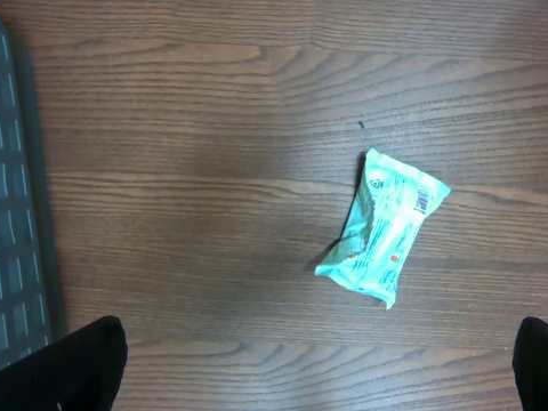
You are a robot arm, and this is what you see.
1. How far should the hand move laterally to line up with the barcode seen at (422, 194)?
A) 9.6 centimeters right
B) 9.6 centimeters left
A
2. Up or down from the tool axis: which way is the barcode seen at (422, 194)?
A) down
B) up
A
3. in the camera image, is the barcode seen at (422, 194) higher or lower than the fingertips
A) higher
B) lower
A
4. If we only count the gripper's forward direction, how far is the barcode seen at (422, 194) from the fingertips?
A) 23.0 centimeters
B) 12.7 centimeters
A
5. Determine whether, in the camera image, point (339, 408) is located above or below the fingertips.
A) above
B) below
B
